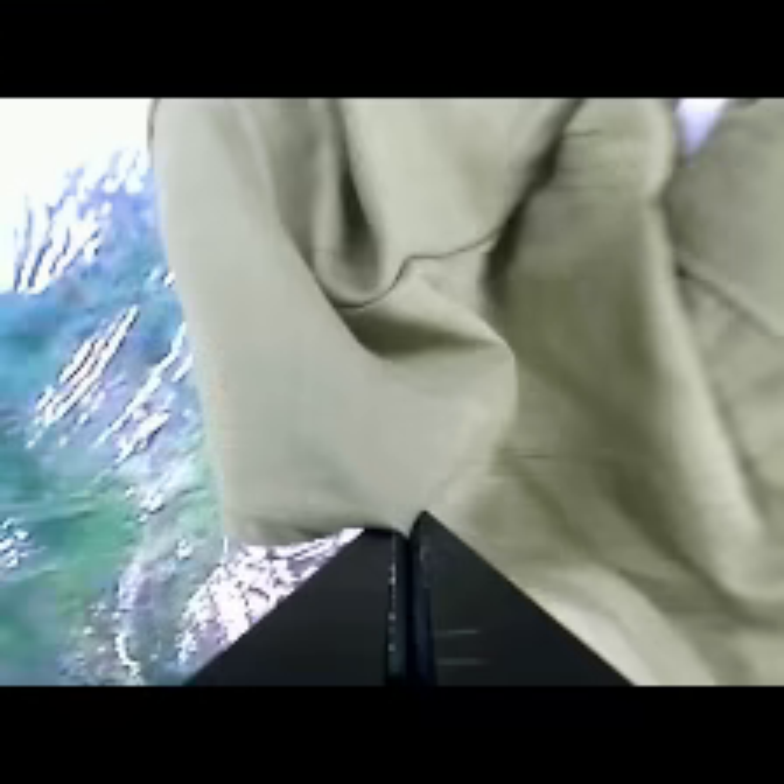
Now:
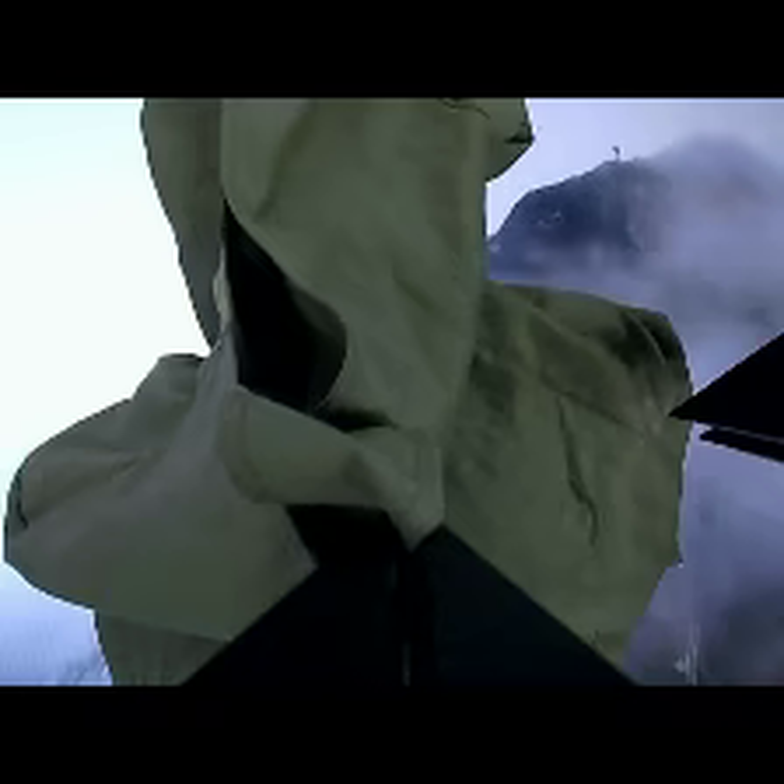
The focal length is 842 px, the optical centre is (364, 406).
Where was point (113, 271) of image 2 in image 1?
out of view
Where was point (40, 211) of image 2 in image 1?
out of view
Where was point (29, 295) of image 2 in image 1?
out of view
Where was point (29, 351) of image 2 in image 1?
out of view
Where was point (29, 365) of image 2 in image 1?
out of view
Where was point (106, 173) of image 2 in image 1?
out of view
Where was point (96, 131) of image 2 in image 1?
out of view
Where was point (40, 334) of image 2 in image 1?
out of view
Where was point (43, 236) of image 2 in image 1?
out of view
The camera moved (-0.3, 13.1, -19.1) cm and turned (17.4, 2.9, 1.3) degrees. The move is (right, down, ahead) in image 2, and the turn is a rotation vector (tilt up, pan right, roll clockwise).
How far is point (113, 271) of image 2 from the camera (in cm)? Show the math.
Same point in image 1: out of view, so can't triangulate
Depth ≈ 44.7 cm
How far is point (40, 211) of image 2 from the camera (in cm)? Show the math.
Same point in image 1: out of view, so can't triangulate
Depth ≈ 44.0 cm
